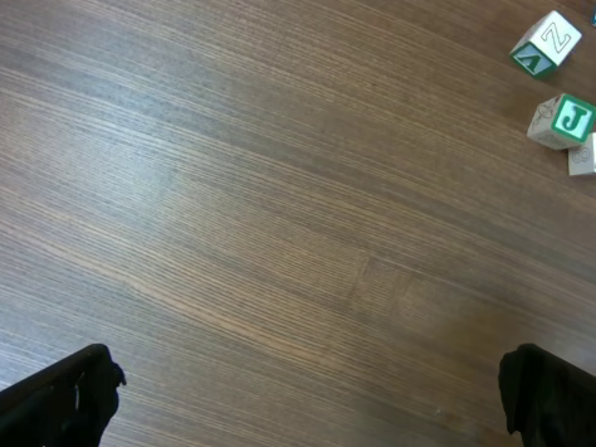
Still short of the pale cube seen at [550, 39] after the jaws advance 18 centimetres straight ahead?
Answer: Yes
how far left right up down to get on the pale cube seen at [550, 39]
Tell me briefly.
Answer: That's 17.7 centimetres right and 6.1 centimetres up.
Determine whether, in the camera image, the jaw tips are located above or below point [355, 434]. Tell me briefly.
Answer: The jaw tips appear above point [355, 434] in the camera image.
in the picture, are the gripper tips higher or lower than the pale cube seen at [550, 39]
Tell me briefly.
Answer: The gripper tips are lower in the picture.
